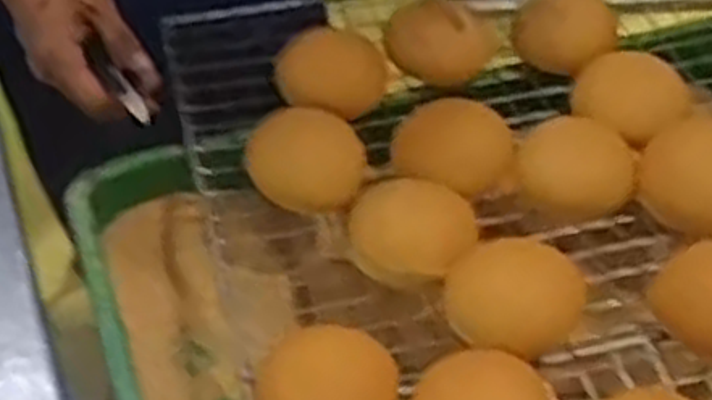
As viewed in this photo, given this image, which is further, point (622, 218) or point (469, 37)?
point (469, 37)

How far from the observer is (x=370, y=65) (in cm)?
93.7

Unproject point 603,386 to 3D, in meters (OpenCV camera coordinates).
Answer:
(0.164, 0.124, 0.752)

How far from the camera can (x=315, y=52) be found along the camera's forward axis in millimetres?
935

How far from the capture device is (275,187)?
86.9 cm

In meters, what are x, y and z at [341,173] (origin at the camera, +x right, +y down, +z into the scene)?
(-0.011, -0.020, 0.864)

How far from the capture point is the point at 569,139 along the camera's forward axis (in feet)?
2.89

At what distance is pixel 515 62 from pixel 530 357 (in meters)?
0.30

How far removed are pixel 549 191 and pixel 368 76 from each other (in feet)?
0.57

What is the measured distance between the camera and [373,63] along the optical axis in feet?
3.07

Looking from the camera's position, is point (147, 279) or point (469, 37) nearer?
point (147, 279)

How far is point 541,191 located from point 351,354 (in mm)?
270

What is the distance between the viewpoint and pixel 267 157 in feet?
2.82

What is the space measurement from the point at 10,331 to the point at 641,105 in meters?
0.51

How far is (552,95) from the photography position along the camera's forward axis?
0.96 m

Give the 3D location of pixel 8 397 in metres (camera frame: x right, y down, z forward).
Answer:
(-0.223, 0.127, 0.723)

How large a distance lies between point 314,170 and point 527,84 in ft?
0.72

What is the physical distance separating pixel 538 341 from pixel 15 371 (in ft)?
1.15

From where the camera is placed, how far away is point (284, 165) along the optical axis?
0.86 m

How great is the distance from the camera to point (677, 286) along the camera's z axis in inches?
31.58
